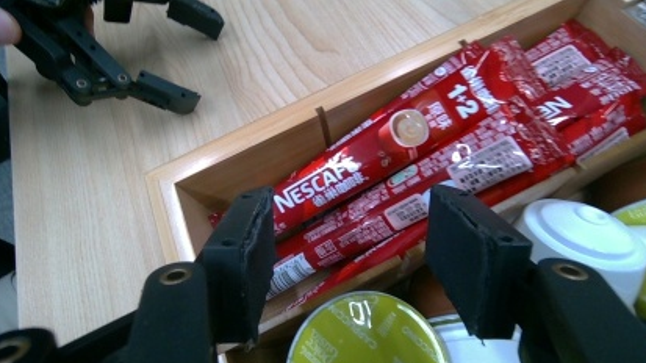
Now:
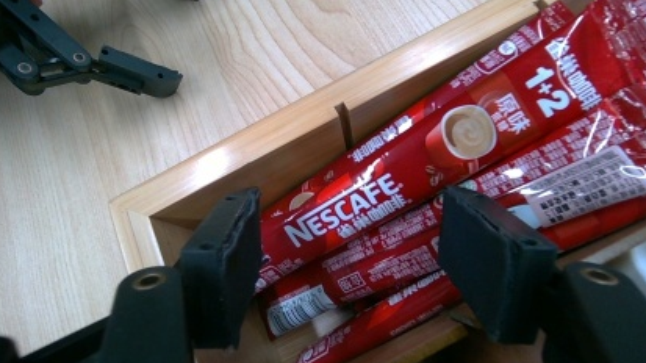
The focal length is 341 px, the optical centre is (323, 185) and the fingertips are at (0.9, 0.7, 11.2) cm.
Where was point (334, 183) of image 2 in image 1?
[312, 164]
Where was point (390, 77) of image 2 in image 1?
[355, 89]
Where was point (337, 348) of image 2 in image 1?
[312, 297]
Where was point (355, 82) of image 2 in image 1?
[330, 92]
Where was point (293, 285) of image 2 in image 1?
[280, 254]
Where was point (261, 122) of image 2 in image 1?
[259, 120]
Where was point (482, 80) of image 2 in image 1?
[421, 93]
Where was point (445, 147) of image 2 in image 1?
[392, 138]
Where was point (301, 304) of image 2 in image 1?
[286, 270]
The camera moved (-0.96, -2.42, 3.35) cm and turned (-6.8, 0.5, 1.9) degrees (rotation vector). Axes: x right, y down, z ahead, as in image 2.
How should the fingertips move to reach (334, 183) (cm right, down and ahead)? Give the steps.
Match in image 1: (312, 164)
Lens distortion: small
Without the rotation = (312, 164) rotated by (6.8, -0.5, -1.9) degrees = (307, 123)
Shift in y = 123 - 183 = -60 px
Pixels from centre = 123 - 185 = -62 px
Depth = (focal length * move down - pixels from centre * move ahead) / shift = (341 * (-2.42) - (-62) * 3.35) / (-60) = (-825.22 - (-207.7)) / (-60) = -617.52 / (-60) = 10.3 cm
Right of the camera = (x - centre x) * depth / focal length = (334 - 323) * 10.3 / 341 = 0.3 cm
Down from the camera = (y - centre y) * depth / focal length = (183 - 185) * 10.3 / 341 = -0.1 cm
From the fingertips = (right, down, depth) - fingertips = (0.3, -0.1, 10.3) - (0.9, 0.7, 11.2) = (-0.6, -0.8, -0.9) cm
Between the fingers? yes
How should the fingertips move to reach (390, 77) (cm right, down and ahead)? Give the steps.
Match in image 1: (355, 89)
Lens distortion: small
Without the rotation = (355, 89) rotated by (6.8, -0.5, -1.9) degrees = (349, 43)
Shift in x = 349 - 390 = -41 px
Pixels from centre = 349 - 323 = 26 px
Depth = (focal length * move right - pixels from centre * move ahead) / shift = (341 * (-0.96) - 26 * 3.35) / (-41) = (-327.36 - 87.1) / (-41) = -414.46 / (-41) = 10.1 cm
Right of the camera = (x - centre x) * depth / focal length = (390 - 323) * 10.1 / 341 = 2.0 cm
Down from the camera = (y - centre y) * depth / focal length = (77 - 185) * 10.1 / 341 = -3.2 cm
From the fingertips = (right, down, depth) - fingertips = (2.0, -3.2, 10.1) - (0.9, 0.7, 11.2) = (1.1, -3.9, -1.1) cm
Between the fingers? no
